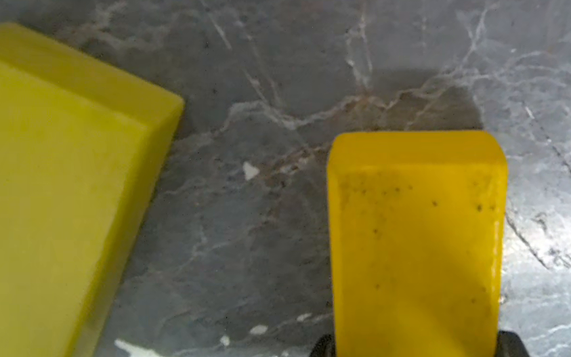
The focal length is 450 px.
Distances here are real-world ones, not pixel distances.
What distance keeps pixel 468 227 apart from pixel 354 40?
0.115 feet

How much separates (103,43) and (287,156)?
0.035 metres

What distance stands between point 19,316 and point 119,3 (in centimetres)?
5.1

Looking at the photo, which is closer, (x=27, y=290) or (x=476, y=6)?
(x=476, y=6)

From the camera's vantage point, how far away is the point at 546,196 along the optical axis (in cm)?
8.1

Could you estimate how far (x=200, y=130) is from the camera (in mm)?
88

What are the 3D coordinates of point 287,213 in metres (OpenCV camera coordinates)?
(0.001, 0.006, 0.092)

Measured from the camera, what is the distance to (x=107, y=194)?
81 millimetres

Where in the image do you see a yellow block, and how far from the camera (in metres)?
(415, 241), 0.069 metres

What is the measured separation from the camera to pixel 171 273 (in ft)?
0.336

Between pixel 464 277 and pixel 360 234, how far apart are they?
1.8cm

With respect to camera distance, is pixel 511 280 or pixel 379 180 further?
pixel 511 280

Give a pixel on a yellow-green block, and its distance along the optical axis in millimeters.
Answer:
[3, 276], 92 millimeters

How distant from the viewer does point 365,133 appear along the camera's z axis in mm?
75

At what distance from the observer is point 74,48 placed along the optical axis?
3.39 inches

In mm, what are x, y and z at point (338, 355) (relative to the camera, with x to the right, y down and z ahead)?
(10, 27, 81)

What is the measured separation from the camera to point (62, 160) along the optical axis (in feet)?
0.263

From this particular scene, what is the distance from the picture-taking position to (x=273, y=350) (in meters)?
0.107
